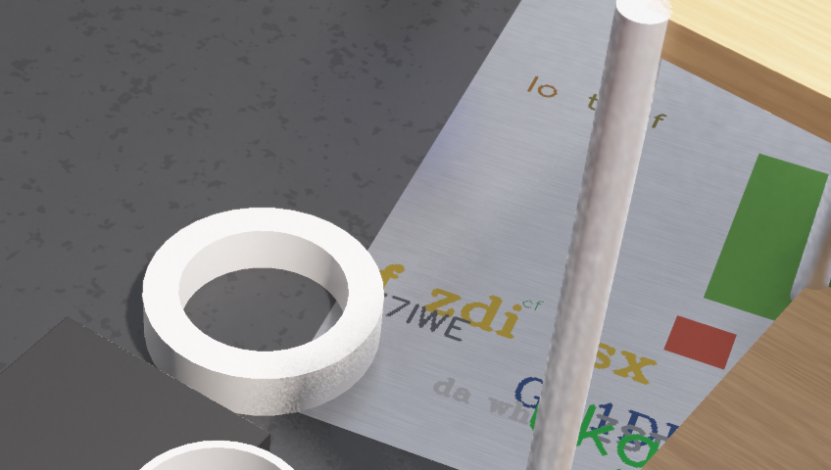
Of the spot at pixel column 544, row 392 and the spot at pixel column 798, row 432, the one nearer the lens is the spot at pixel column 544, row 392.
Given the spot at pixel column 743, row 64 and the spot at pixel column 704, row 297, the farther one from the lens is the spot at pixel column 704, row 297.
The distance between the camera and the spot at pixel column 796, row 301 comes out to 804mm.
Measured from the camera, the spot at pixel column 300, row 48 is 938mm away.
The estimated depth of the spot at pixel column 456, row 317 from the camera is 798mm.
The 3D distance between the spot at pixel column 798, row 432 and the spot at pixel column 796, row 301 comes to 82mm.
